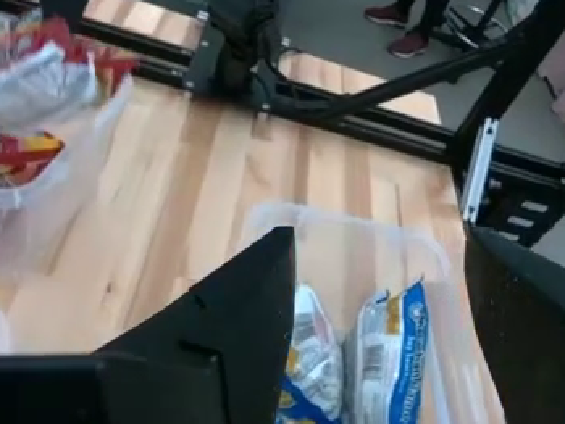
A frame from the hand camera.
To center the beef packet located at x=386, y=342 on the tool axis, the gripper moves 1 inch right and 10 inches down.
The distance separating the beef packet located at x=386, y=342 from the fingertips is 15 inches.
